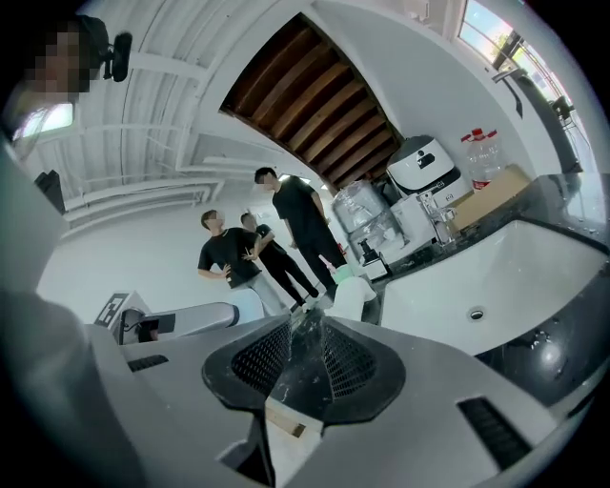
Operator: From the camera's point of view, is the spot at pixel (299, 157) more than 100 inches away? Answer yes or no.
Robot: No
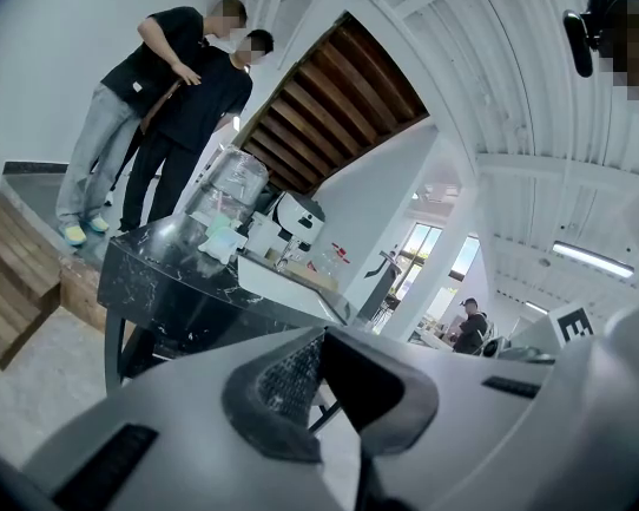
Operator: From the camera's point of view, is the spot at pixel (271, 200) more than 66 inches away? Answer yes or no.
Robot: Yes
